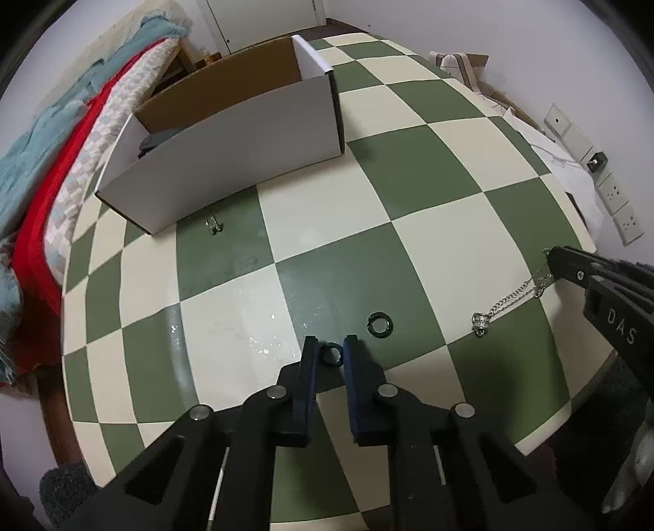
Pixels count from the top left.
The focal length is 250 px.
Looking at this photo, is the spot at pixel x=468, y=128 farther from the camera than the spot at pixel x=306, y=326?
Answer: Yes.
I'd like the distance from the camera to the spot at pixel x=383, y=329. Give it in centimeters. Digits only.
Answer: 12.7
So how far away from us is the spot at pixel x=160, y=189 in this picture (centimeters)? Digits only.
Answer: 13.7
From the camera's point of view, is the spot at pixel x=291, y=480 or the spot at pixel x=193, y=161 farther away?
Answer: spot at pixel x=193, y=161
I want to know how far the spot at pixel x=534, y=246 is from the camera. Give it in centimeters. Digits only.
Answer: 12.7
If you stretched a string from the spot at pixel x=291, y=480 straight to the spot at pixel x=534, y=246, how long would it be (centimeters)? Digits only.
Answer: 21.2
